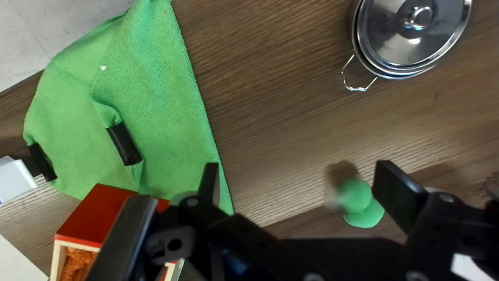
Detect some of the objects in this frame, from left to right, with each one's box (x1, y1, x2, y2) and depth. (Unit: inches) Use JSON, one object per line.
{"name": "green cloth", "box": [24, 0, 220, 199], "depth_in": 11.5}
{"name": "red box", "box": [50, 184, 183, 281], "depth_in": 11.0}
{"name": "green cloth", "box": [339, 178, 384, 228], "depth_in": 13.4}
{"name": "green round object", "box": [339, 178, 373, 213], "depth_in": 13.5}
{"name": "silver metal pot", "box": [341, 0, 474, 92], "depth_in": 10.2}
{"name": "green round object", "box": [343, 199, 385, 228], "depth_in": 13.7}

